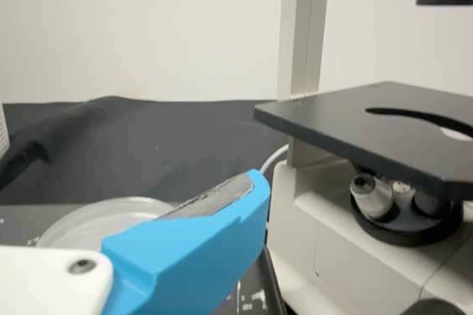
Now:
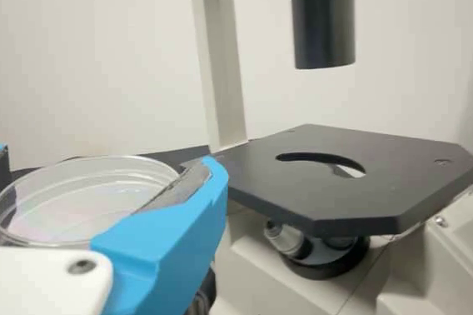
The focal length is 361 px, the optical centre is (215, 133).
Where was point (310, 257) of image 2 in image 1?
[394, 222]
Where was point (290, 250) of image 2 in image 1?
[376, 211]
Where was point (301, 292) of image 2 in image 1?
[379, 256]
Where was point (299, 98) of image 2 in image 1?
[352, 62]
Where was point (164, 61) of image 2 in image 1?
[213, 7]
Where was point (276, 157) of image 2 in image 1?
[367, 110]
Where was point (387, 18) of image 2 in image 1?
out of view
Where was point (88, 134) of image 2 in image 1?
[128, 76]
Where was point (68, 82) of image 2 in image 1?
[113, 19]
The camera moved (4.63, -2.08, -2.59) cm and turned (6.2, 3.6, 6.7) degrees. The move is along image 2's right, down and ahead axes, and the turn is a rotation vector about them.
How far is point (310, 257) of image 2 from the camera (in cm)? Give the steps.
Match in image 1: (394, 222)
Lens distortion: small
Without the rotation = (394, 222) rotated by (-6.2, -3.6, -6.7) degrees = (383, 241)
Disparity in x = 383 - 310 = 73 px
Pixels from centre = 383 - 215 = 168 px
Depth = (focal length · move right - pixels from centre · move ahead) / disparity = (361 · 4.63 - 168 · (-2.59)) / 73 = (1671.43 - (-435.12)) / 73 = 2106.55 / 73 = 28.9 cm
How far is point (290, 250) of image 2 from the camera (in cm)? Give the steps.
Match in image 1: (376, 211)
Lens distortion: small
Without the rotation = (376, 211) rotated by (-6.2, -3.6, -6.7) degrees = (364, 232)
Disparity in x = 364 - 290 = 74 px
Pixels from centre = 364 - 215 = 149 px
Depth = (focal length · move right - pixels from centre · move ahead) / disparity = (361 · 4.63 - 149 · (-2.59)) / 74 = (1671.43 - (-385.91)) / 74 = 2057.34 / 74 = 27.8 cm
